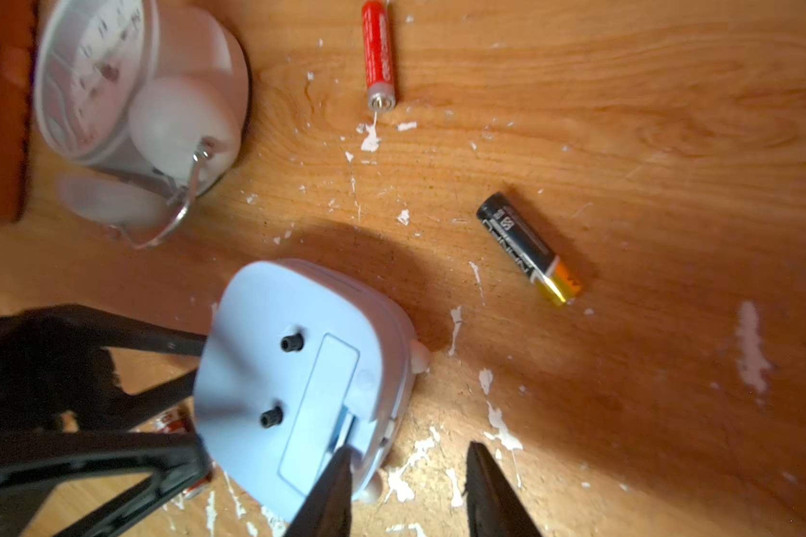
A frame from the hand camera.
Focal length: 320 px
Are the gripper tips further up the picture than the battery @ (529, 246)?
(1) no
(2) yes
(1)

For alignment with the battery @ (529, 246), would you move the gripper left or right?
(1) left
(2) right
(2)

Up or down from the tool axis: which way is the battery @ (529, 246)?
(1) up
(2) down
(1)

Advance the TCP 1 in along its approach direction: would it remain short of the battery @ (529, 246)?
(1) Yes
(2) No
(1)

